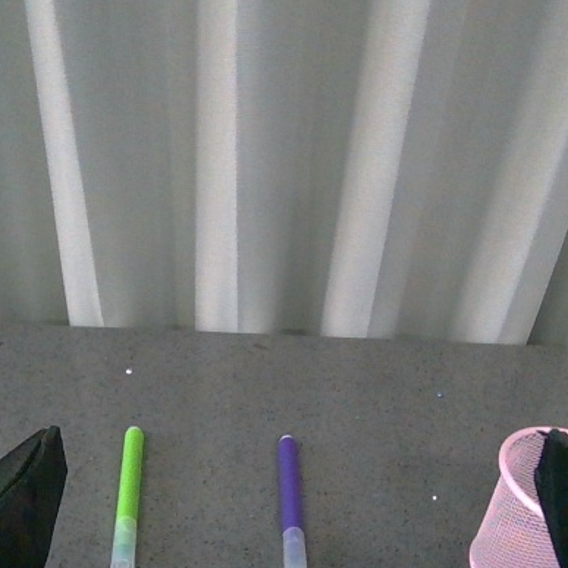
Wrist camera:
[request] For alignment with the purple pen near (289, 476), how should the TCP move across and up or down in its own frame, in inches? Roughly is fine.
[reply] 1 in to the right, 10 in down
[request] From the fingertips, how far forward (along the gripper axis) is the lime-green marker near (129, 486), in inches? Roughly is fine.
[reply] 10 in
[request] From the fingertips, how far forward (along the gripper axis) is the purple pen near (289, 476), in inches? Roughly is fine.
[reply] 11 in
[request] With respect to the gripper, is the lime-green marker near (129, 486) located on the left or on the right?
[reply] left
